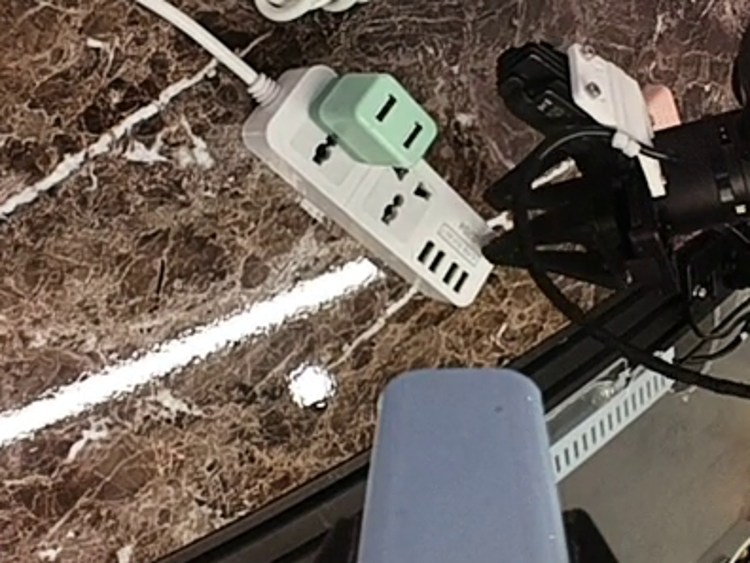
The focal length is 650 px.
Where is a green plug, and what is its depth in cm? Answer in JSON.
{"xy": [379, 122], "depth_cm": 26.9}
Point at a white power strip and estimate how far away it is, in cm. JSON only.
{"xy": [404, 215], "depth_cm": 33.7}
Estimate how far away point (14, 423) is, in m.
0.243
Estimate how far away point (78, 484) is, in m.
0.263
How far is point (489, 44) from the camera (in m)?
0.402
